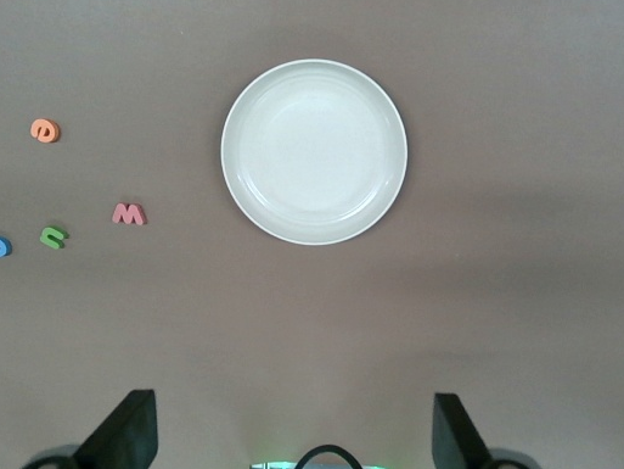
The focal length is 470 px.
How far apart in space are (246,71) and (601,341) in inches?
21.43

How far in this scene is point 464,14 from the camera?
1.542 feet

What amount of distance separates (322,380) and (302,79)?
37.9 cm

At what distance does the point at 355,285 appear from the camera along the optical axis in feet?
1.886

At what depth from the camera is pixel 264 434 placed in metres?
0.657

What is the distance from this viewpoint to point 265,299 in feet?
1.929

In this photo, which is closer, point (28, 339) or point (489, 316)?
point (489, 316)

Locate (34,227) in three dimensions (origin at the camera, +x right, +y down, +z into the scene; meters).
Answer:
(-0.331, -0.009, 0.571)

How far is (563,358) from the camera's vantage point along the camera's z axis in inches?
23.40

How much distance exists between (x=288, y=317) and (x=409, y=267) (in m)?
0.163

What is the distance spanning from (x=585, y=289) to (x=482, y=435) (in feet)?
0.805

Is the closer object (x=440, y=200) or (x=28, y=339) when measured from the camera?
(x=440, y=200)

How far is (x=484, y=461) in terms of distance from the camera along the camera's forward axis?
0.111 meters

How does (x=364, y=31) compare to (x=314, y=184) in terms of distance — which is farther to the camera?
(x=314, y=184)

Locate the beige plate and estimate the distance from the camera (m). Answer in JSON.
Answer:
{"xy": [313, 151], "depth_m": 0.521}

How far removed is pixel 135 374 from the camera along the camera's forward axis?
2.078 feet

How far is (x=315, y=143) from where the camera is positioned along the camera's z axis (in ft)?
1.698

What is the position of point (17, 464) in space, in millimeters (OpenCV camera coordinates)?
(-425, 333, 694)
